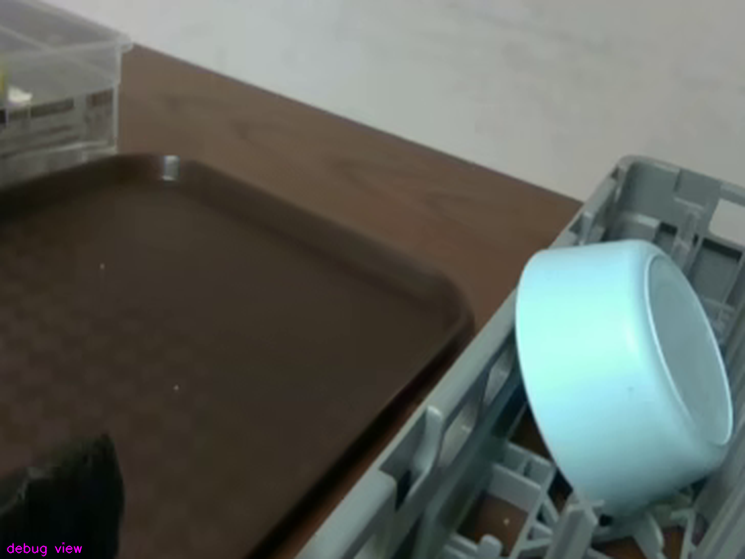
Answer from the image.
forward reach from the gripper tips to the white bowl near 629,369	132 mm.
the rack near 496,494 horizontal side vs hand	Right.
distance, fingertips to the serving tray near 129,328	321 mm.
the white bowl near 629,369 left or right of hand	Right.
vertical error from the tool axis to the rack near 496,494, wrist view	Down 164 mm.
